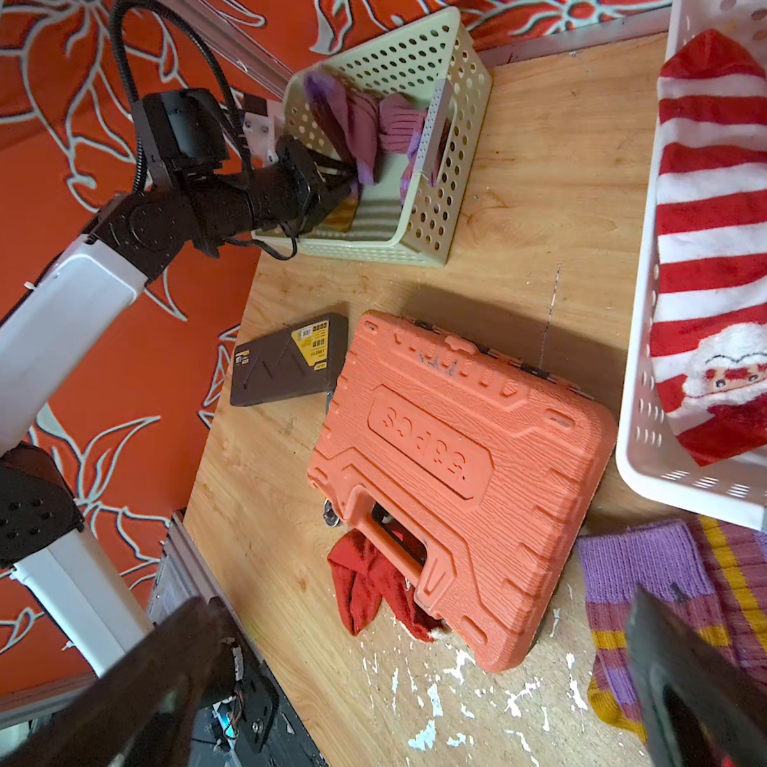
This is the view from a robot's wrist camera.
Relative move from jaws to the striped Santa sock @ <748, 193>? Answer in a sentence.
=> The hand-frame displacement from the fingertips to the striped Santa sock @ <748, 193> is 16.8 centimeters to the right, 6.6 centimeters up and 17.8 centimeters forward.
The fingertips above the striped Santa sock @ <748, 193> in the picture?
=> No.
